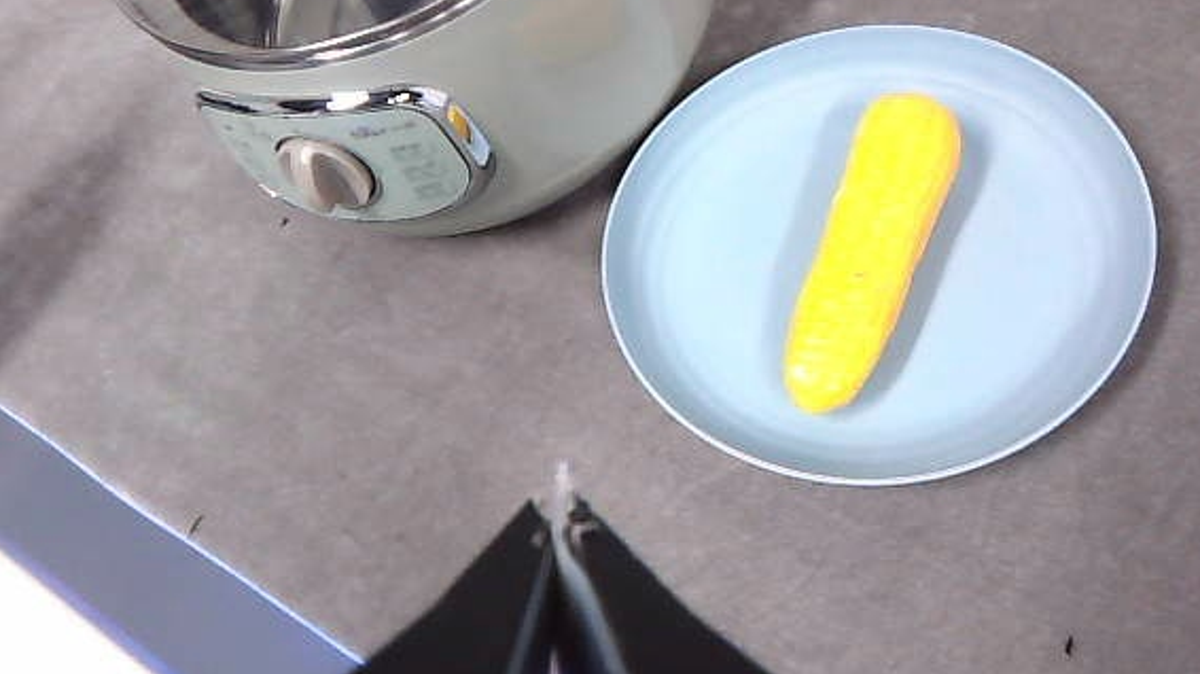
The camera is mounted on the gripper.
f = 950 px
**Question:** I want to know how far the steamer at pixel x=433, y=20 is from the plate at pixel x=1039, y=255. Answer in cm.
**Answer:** roughly 24.0 cm

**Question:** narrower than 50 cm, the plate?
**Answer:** yes

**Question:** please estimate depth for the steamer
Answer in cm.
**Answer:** roughly 32.6 cm

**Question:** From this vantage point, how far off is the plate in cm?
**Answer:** roughly 36.2 cm

